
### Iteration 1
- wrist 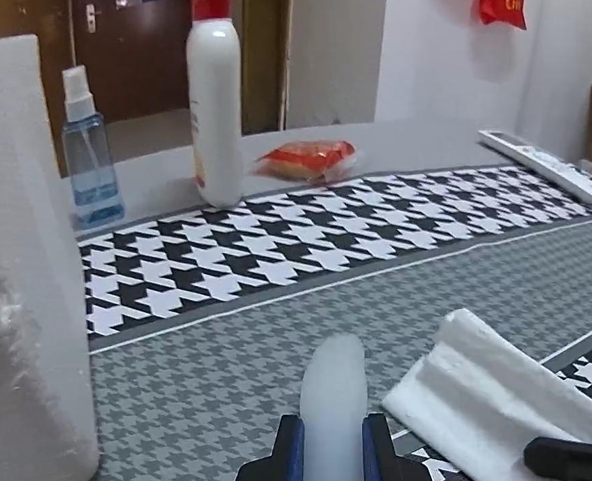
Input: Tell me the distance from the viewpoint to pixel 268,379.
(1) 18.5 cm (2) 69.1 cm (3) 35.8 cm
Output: (1)
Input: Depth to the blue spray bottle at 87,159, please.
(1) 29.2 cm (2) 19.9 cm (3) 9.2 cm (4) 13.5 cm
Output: (1)
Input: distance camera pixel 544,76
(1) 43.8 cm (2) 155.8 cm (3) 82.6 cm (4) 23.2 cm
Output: (2)
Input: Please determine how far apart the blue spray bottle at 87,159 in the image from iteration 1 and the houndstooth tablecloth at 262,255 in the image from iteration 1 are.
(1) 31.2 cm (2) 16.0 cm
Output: (2)

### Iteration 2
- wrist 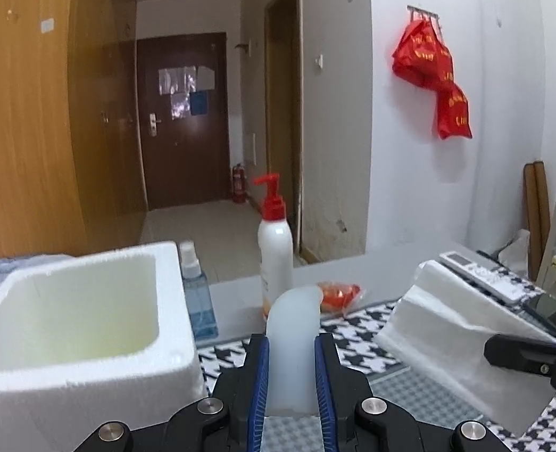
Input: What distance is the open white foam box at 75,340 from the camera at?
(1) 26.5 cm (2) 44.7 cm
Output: (1)
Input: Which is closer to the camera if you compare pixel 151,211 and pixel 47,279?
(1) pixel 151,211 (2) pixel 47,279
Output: (2)

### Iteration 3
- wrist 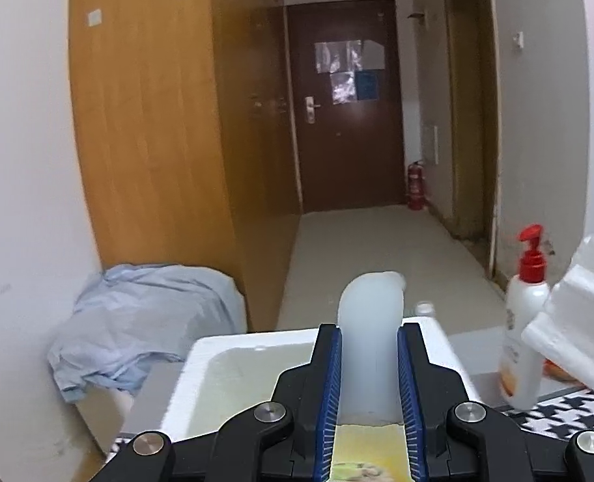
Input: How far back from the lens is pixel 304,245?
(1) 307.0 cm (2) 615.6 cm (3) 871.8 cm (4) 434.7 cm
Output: (1)
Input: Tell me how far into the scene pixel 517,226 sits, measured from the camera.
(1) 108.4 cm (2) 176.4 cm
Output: (2)
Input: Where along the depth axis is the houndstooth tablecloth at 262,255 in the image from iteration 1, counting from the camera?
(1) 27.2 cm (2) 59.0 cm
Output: (1)
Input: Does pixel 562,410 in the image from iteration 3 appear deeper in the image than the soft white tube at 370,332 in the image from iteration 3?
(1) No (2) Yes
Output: (2)

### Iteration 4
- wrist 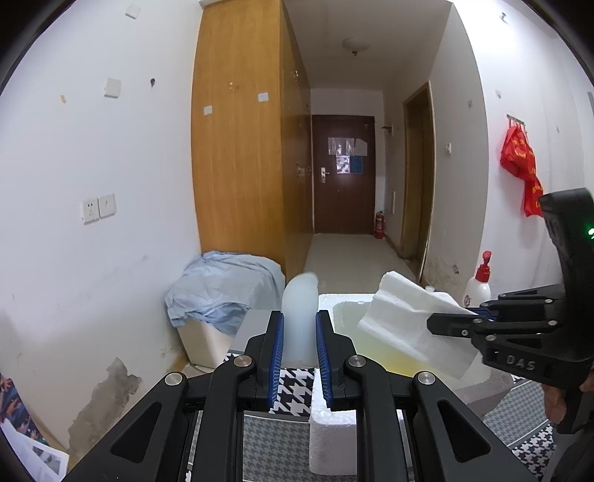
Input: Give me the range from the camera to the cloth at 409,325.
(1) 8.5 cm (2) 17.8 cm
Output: (2)
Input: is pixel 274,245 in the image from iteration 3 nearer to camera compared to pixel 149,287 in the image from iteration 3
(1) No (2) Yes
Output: (1)
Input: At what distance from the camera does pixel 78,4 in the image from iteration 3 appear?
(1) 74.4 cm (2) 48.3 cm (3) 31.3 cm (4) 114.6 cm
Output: (4)
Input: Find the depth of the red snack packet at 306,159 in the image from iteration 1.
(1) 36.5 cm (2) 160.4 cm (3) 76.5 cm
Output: (1)
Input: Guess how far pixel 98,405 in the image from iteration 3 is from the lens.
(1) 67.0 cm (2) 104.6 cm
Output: (2)
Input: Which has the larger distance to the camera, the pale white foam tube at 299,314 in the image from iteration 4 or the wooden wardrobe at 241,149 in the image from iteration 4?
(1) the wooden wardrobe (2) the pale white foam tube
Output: (1)
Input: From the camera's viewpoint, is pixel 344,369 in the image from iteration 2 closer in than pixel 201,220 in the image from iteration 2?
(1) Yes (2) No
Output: (1)
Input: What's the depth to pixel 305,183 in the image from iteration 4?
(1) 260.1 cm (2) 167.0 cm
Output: (1)
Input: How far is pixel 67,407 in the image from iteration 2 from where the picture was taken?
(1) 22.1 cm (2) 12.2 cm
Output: (2)
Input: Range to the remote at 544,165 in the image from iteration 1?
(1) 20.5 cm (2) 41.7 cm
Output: (2)
